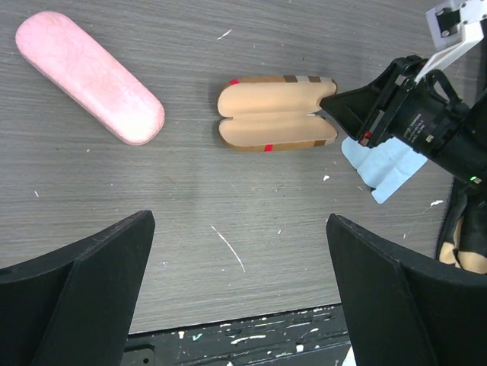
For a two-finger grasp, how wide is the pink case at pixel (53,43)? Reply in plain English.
Close to 5.9 centimeters.
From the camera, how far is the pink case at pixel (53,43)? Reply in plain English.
Estimated at 28.8 centimeters.
